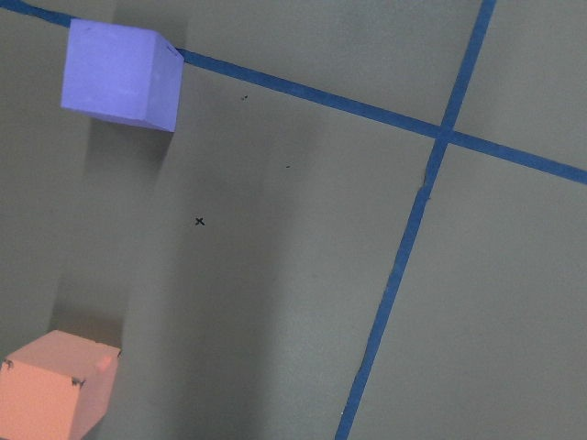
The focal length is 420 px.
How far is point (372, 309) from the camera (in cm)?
34.8
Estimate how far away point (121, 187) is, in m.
0.349
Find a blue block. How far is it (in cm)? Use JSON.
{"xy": [123, 72], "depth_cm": 28.4}
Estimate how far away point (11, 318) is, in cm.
36.0
